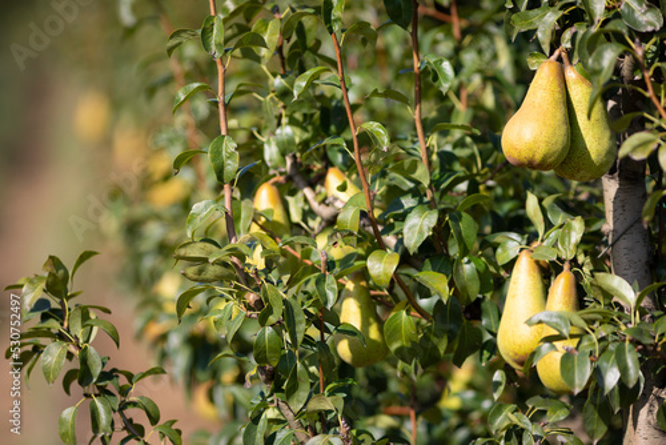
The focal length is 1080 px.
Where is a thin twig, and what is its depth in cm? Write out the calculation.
Position in the image: (362, 173)
Endpoints: (331, 35), (424, 317)
Size in pixels = sqrt((424 - 331)^2 + (317 - 35)^2) = 297 px
Physical size: about 27.3 cm
Depth = focal length * physical size / size in pixels = 1080 * 27.3 / 297 = 99.3 cm
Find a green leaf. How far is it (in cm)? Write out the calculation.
Position in the image: (401, 335)
Endpoints: (396, 311), (408, 363)
Size in pixels = sqrt((408 - 396)^2 + (363 - 311)^2) = 53 px
Physical size: about 5.0 cm
Depth = focal length * physical size / size in pixels = 1080 * 5.0 / 53 = 101.9 cm
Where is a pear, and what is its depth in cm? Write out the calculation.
Position in the image: (552, 359)
Endpoints: (552, 391), (568, 261)
Size in pixels = sqrt((568 - 552)^2 + (391 - 261)^2) = 131 px
Physical size: about 11.4 cm
Depth = focal length * physical size / size in pixels = 1080 * 11.4 / 131 = 94.0 cm
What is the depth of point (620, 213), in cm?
98.9
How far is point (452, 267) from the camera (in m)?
1.037
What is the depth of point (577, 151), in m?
0.927
